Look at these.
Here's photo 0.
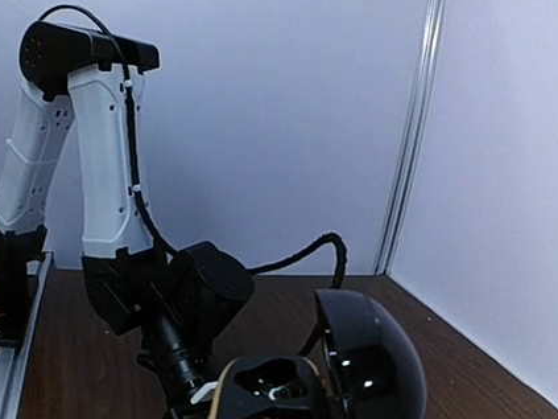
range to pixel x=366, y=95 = 90 centimeters.
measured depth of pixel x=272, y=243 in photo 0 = 91 centimeters.
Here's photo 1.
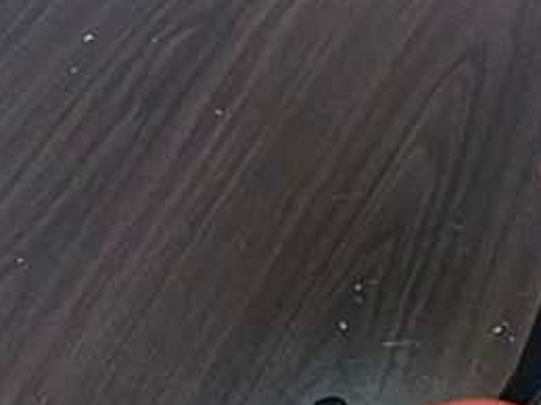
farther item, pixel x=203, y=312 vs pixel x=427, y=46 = Pixel x=427, y=46.
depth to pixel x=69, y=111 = 46 centimeters.
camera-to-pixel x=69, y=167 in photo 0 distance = 73 centimeters.
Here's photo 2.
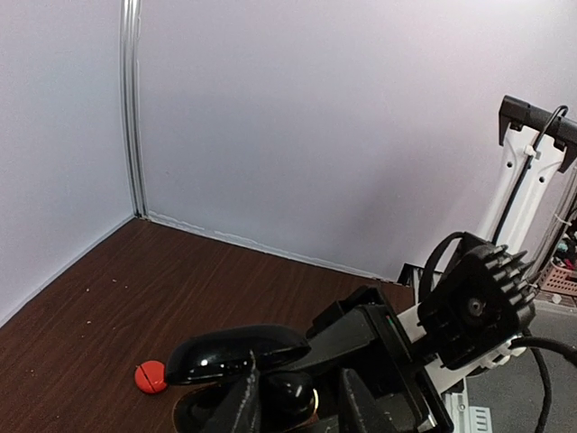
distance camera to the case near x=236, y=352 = 9 centimeters.
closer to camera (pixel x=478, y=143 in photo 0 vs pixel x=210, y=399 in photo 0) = Pixel x=210, y=399 in photo 0.
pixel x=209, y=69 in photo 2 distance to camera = 56 centimeters.
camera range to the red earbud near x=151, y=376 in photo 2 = 35 centimeters.
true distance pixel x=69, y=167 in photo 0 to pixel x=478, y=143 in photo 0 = 75 centimeters.
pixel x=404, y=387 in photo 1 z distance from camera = 32 centimeters.
